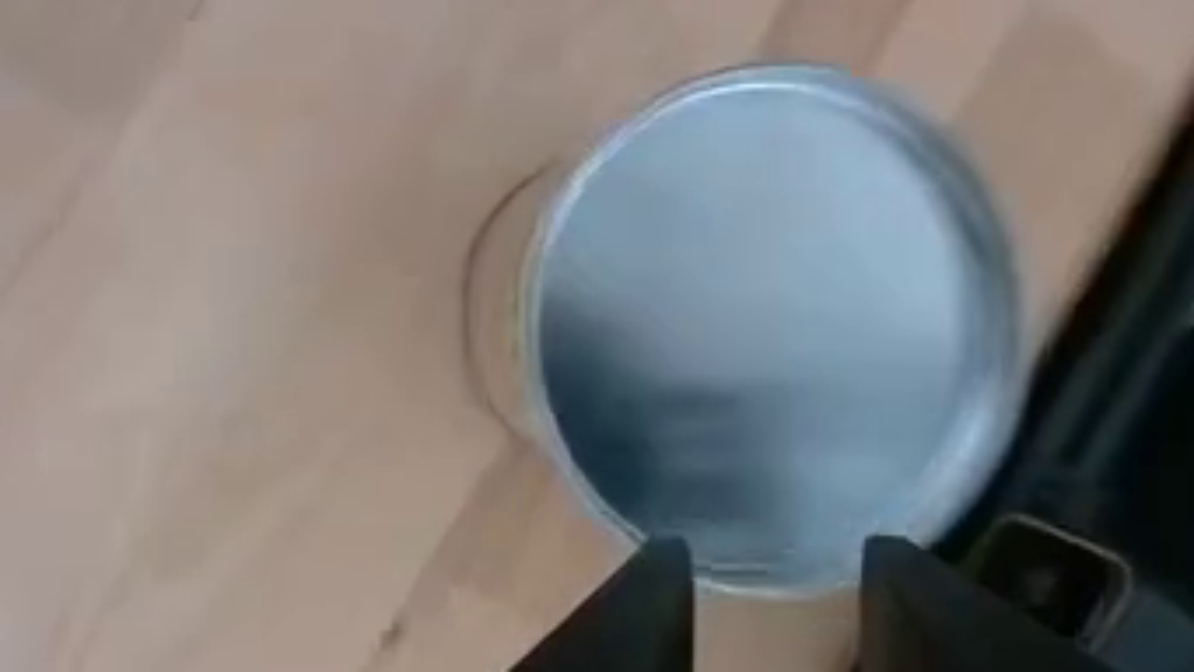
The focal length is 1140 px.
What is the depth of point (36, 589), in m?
0.218
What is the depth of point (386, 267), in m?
0.231
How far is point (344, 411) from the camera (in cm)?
23.1
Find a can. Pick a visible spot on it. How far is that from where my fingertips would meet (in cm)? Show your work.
Where the fingertips would meet: pixel (770, 579), depth: about 11.0 cm
Can: pixel (751, 323), depth: about 15.2 cm
Forward = object depth - fingertip depth = 15.2 - 11.0 = 4.2 cm
Right of the fingertips: about 0.1 cm
Down from the fingertips: about -2.7 cm
Straight-line distance = sqrt(forward^2 + right^2 + down^2) = sqrt(4.2^2 + 0.1^2 + (-2.7)^2) = 5.0 cm
